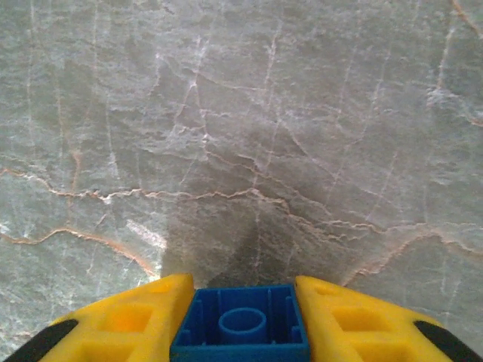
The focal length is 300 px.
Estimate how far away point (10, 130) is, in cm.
9.9
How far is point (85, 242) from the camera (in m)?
0.10
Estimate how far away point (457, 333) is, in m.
0.09
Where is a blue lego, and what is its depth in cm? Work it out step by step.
Pixel: (232, 324)
Endpoints: (183, 323), (303, 323)
Size in the image = 303 − 183 = 120 px
Physical size ≈ 3.0 cm
Distance = focal length × physical size ÷ size in the image = 300 × 3.0 ÷ 120 = 7.5 cm
